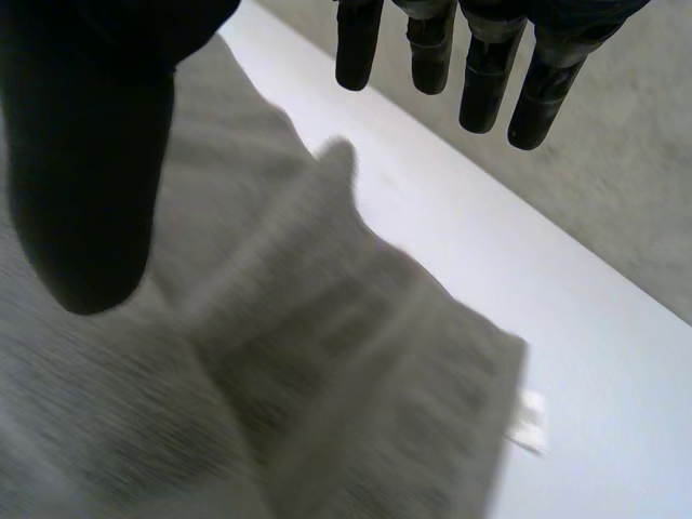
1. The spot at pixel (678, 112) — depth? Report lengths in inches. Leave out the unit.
20.1
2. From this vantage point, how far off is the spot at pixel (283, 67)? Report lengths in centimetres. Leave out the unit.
61.6
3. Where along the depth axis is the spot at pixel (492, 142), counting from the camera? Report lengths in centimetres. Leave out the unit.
64.2
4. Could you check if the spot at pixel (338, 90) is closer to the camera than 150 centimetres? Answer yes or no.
Yes
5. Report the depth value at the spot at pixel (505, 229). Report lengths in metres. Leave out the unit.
0.538
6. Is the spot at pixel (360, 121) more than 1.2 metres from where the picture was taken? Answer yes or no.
No
